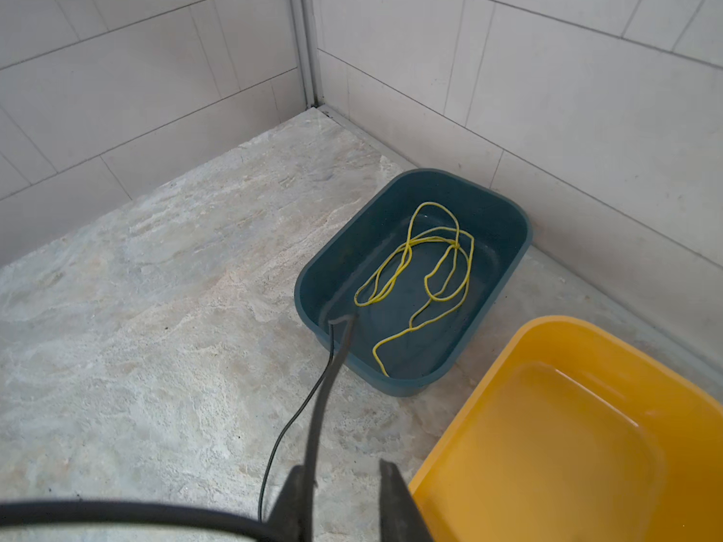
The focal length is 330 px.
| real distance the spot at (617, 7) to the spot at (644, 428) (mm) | 324 |
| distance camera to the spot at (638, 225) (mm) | 346 |
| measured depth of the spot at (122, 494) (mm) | 267 |
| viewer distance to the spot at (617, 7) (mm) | 289 |
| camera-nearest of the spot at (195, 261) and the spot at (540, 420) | spot at (540, 420) |
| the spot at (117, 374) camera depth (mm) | 333 |
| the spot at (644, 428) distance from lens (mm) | 284 |
